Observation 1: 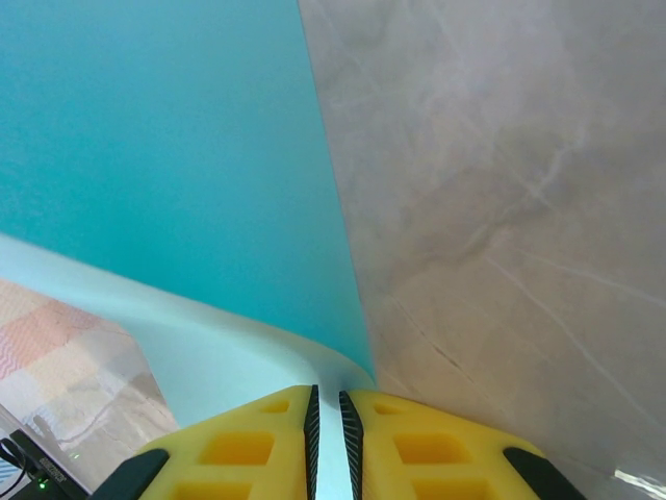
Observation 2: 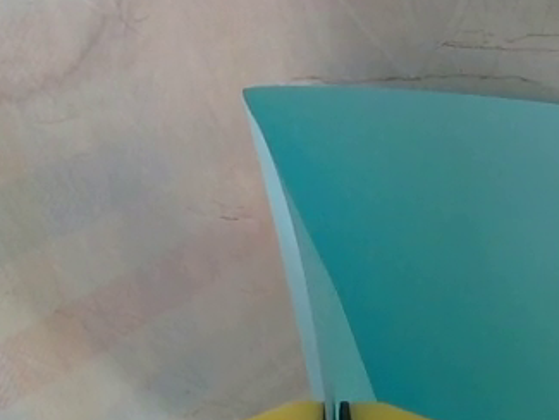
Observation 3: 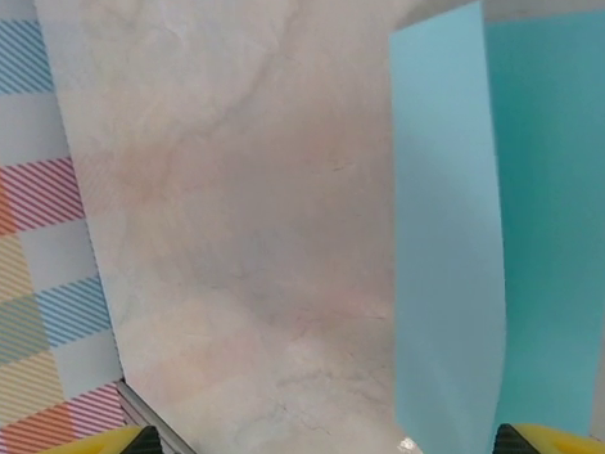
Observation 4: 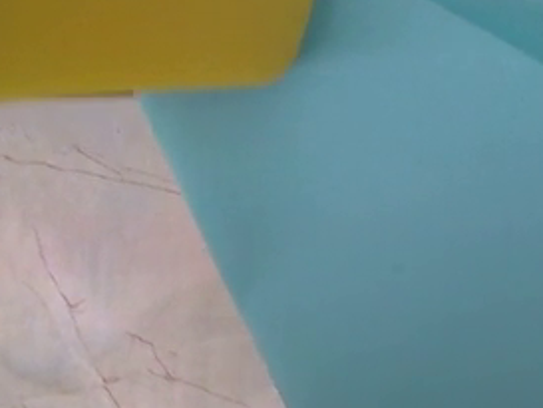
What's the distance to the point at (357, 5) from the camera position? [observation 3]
0.228m.

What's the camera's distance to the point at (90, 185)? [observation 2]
0.279m.

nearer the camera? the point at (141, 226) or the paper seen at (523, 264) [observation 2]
The paper seen at (523, 264).

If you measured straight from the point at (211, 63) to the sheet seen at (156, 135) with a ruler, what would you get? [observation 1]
0.023m.

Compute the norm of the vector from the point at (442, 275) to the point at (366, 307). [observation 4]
0.012m.

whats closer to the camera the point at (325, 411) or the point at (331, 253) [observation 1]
The point at (331, 253).

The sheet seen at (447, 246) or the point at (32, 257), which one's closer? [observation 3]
The sheet seen at (447, 246).

